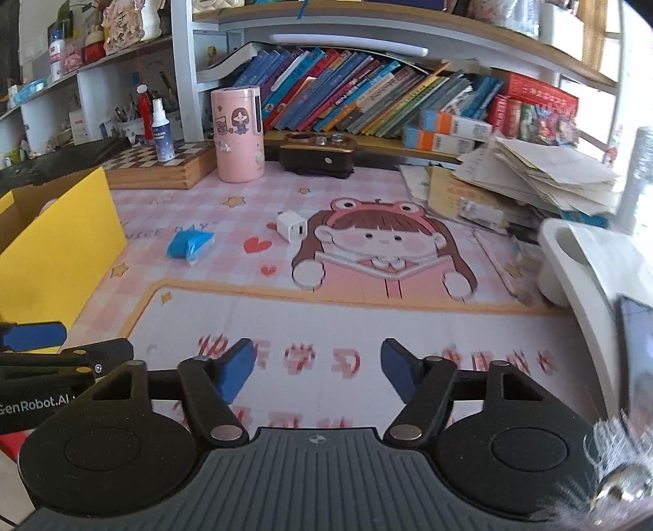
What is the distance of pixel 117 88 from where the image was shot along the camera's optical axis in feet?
2.238

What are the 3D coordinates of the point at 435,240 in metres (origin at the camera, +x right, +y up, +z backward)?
(0.151, 0.039, -0.366)

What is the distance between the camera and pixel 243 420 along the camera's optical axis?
0.194 m

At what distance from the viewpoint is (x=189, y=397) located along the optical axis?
2.69 inches

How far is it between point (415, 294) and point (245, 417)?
0.195 metres

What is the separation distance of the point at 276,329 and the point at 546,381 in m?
0.254

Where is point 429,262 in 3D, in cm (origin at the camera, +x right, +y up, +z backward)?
(13.0, 1.0, -33.2)

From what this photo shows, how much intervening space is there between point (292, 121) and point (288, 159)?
6.45 inches

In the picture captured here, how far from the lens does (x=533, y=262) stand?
321 millimetres

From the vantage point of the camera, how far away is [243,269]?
319mm

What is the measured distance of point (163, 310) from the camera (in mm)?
271

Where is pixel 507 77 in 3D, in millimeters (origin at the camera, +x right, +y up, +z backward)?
(418, 424, -468)

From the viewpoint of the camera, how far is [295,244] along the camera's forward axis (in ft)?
1.168

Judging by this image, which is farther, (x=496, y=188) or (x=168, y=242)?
(x=496, y=188)

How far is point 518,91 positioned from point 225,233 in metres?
0.659

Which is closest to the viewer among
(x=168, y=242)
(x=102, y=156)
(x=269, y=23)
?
(x=168, y=242)

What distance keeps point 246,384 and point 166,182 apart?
41.3 centimetres

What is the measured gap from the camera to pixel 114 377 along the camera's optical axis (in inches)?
2.79

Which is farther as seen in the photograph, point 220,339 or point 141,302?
point 141,302

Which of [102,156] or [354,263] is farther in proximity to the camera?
[102,156]

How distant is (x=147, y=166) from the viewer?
46.6 cm

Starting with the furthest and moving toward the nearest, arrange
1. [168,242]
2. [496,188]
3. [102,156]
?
[102,156] > [496,188] > [168,242]

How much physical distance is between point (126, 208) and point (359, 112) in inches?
19.24
